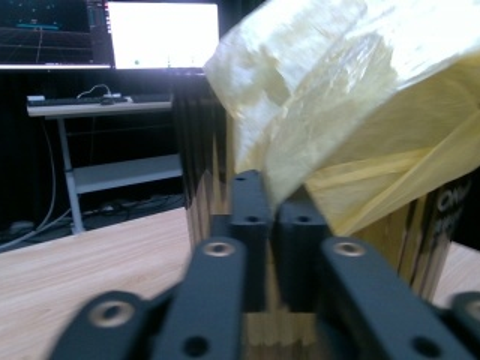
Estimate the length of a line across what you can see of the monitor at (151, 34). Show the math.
Actual size ≈ 57.2 cm
Opposite edges: (110, 34), (218, 34)
Size in the image = 218 - 110 = 108 px
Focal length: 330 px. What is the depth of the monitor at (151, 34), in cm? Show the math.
Distance from the camera = focal length · actual size / size in the image = 330 · 57.2 / 108 = 174.8 cm
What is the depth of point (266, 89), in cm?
14.4
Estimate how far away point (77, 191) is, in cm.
172.7
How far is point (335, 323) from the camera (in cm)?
6.8
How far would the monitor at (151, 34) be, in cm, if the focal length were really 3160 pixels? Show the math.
Distance from the camera = focal length · actual size / size in the image = 3160 · 57.2 / 108 = 1673.6 cm
